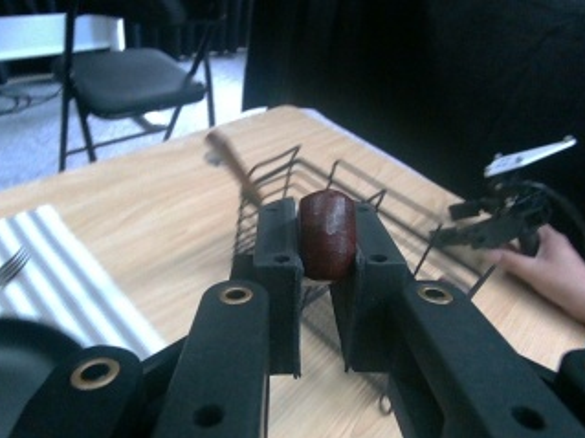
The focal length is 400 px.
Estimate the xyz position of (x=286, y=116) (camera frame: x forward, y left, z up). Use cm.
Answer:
(76.3, 1.1, 19.6)

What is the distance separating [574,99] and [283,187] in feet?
3.284

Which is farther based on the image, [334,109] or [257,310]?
[334,109]

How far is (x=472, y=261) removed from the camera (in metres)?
0.528

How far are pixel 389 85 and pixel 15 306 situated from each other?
1441 millimetres

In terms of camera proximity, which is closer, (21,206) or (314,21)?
(21,206)

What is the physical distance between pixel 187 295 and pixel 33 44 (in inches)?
83.10

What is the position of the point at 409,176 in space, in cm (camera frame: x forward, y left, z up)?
(67.1, -19.4, 7.0)

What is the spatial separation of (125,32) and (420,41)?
1585 millimetres

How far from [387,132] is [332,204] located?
1.584 meters

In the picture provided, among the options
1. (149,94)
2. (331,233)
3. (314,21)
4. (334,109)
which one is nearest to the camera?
(331,233)

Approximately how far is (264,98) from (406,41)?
0.671 metres

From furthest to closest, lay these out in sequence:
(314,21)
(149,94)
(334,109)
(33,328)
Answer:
(334,109) > (314,21) > (149,94) > (33,328)

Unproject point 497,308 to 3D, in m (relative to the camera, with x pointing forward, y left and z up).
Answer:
(0.469, -0.238, -0.104)

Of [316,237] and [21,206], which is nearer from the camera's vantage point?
[316,237]

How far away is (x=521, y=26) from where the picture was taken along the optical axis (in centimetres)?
116.6

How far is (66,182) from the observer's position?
1.671 feet

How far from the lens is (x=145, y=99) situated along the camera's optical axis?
3.797ft

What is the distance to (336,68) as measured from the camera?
5.405 feet

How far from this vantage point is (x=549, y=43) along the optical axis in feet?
3.713

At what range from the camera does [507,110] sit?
4.110 ft

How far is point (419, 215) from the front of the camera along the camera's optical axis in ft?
1.934

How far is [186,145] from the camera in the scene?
0.625 m
